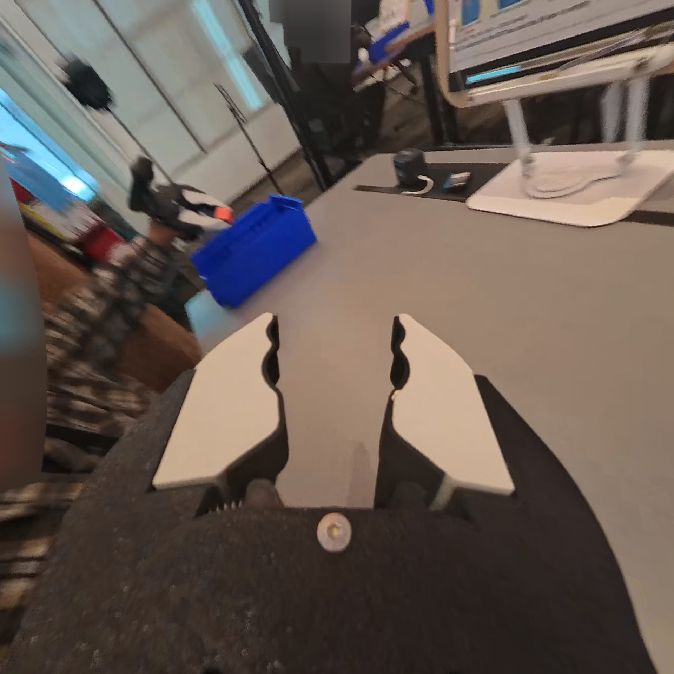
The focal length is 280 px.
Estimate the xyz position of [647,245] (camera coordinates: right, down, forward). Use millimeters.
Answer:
(349, -103, 318)

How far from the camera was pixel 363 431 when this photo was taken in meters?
0.333

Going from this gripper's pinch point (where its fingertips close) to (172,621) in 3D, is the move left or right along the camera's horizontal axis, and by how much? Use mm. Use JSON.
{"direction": "left", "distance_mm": 23}

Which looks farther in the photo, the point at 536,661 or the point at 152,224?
the point at 152,224

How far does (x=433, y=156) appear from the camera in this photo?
2.323ft

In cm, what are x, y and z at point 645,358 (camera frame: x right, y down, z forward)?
(27.5, 1.9, 25.3)

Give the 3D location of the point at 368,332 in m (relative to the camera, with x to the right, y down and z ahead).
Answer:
(0.047, -0.007, 0.430)

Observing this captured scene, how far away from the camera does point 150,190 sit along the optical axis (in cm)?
50.4

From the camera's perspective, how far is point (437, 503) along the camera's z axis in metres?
0.065

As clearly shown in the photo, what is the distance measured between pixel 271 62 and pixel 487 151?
104.9 centimetres

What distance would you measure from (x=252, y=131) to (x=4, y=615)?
5.687 m

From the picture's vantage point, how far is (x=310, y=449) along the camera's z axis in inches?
13.77

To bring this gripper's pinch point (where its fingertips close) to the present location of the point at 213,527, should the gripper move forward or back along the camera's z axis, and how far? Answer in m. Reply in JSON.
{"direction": "back", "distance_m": 0.094}

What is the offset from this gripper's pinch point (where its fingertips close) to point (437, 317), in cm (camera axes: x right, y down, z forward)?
(13.8, -1.7, 24.5)

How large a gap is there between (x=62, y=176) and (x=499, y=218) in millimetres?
5232

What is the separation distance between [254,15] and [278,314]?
1235 millimetres

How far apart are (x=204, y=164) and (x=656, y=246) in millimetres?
5375

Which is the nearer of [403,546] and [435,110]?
[403,546]

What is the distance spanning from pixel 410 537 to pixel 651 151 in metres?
0.620

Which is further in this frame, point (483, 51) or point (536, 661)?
point (483, 51)

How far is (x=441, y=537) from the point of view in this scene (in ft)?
0.160

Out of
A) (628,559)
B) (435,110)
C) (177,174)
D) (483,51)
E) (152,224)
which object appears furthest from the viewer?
(177,174)

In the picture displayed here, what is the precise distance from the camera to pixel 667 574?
0.177 m

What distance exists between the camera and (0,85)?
3.041m

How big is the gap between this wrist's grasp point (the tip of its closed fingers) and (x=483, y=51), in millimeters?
465

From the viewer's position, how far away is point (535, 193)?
0.442 m

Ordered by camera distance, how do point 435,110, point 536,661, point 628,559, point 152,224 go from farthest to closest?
1. point 435,110
2. point 152,224
3. point 628,559
4. point 536,661
